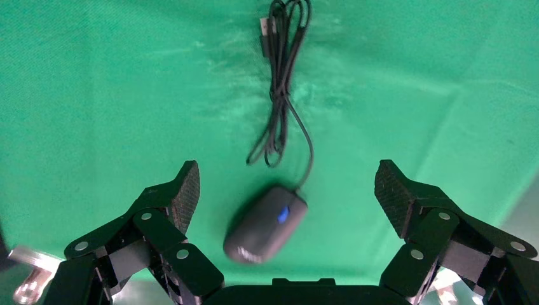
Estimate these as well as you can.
- the mouse width: 51 millimeters
- range to the mouse: 268 millimeters
